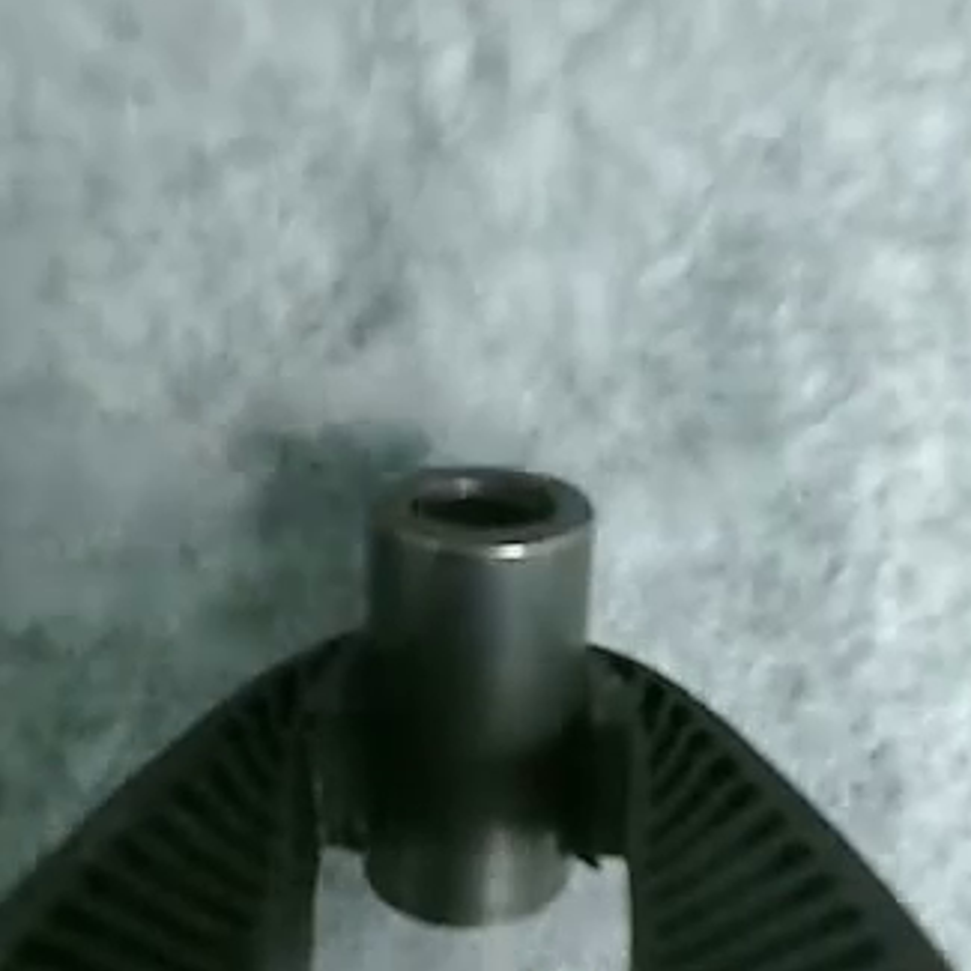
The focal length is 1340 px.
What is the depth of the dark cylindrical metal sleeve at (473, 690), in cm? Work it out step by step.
True size ≈ 3.8 cm
Edges: (465, 925), (481, 471)
Size in pixels = √((481 − 465)² + (925 − 471)²) = 454 px
Distance from the camera = focal length × true size ÷ size in pixels = 1340 × 3.8 ÷ 454 = 11.2 cm
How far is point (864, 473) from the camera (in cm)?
13.2
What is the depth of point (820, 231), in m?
0.132
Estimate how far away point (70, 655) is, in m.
0.127
